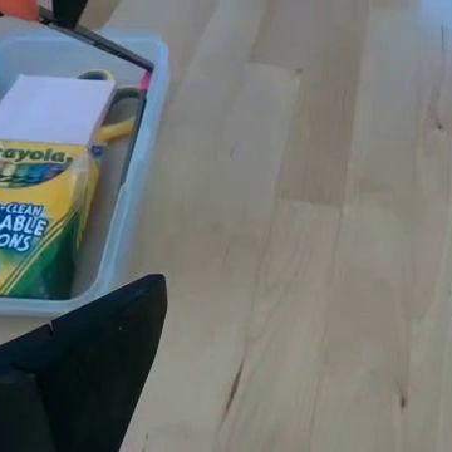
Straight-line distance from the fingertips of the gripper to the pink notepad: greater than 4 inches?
Yes
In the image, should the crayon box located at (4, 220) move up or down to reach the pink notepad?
Up
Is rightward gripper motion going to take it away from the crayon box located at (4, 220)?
Yes
